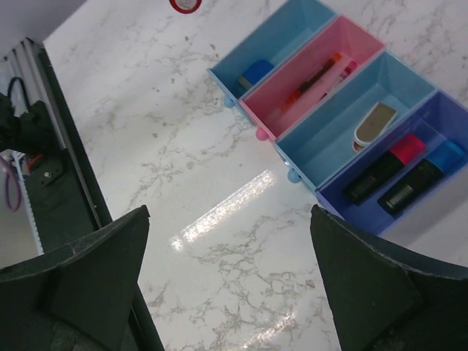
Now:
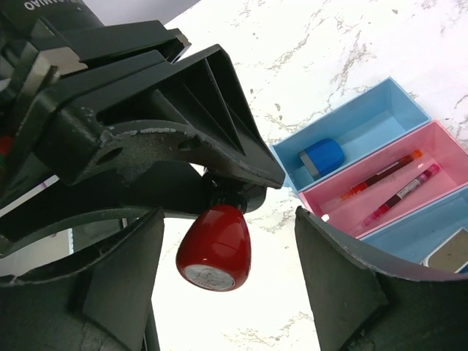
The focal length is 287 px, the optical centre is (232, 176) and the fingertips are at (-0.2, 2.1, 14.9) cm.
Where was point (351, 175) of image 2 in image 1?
[282, 80]
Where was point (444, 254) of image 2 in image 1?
[368, 124]
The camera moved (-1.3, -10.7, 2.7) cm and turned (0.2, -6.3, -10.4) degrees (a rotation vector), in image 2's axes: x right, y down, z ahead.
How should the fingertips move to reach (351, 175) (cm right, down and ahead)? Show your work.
In image 1: (282, 80)
Lens distortion: small
With the camera's turn undone = (282, 80) rotated by (-0.2, 6.3, 10.4) degrees = (332, 92)
Disparity in y = 92 - 175 = -83 px
Pixels from centre = 92 - 176 = -84 px
Depth = (focal length * move down - pixels from centre * move ahead) / disparity = (287 * (-10.7) - (-84) * 2.7) / (-83) = (-3070.9 - (-226.8)) / (-83) = -2844.1 / (-83) = 34.3 cm
Right of the camera = (x - centre x) * depth / focal length = (351 - 232) * 34.3 / 287 = 14.2 cm
Down from the camera = (y - centre y) * depth / focal length = (175 - 176) * 34.3 / 287 = -0.1 cm
Offset = (right, down, depth) - fingertips = (14.2, -0.1, 34.3) - (-0.2, 2.1, 14.9) = (14.4, -2.2, 19.4) cm
Between the fingers? no
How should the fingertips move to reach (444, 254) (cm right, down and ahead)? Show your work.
In image 1: (368, 124)
Lens distortion: small
With the camera's turn undone = (368, 124) rotated by (-0.2, 6.3, 10.4) degrees = (416, 152)
Disparity in y = 152 - 254 = -102 px
Pixels from centre = 152 - 176 = -24 px
Depth = (focal length * move down - pixels from centre * move ahead) / disparity = (287 * (-10.7) - (-24) * 2.7) / (-102) = (-3070.9 - (-64.8)) / (-102) = -3006.1 / (-102) = 29.5 cm
Right of the camera ≈ 22.1 cm
Down from the camera ≈ 8.2 cm
Offset = (right, down, depth) - fingertips = (22.1, 8.2, 29.5) - (-0.2, 2.1, 14.9) = (22.3, 6.1, 14.6) cm
Between the fingers? no
